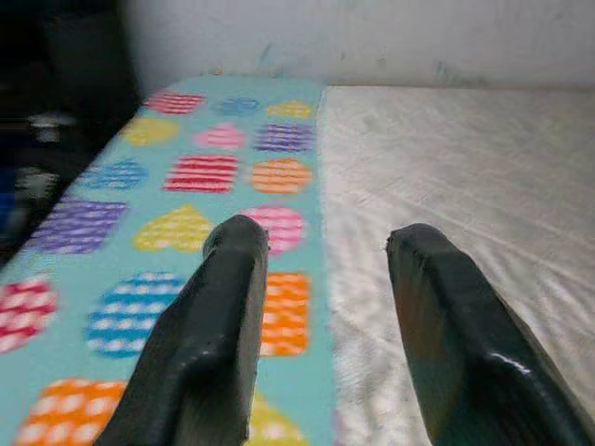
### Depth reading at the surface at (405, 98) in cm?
109.4 cm

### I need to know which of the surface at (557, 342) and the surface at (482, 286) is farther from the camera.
the surface at (557, 342)

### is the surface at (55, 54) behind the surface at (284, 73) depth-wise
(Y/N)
N

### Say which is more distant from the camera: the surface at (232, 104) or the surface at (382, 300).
the surface at (232, 104)

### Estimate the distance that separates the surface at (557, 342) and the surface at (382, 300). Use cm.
21.2 cm

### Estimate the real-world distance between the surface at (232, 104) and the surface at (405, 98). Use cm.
49.2 cm

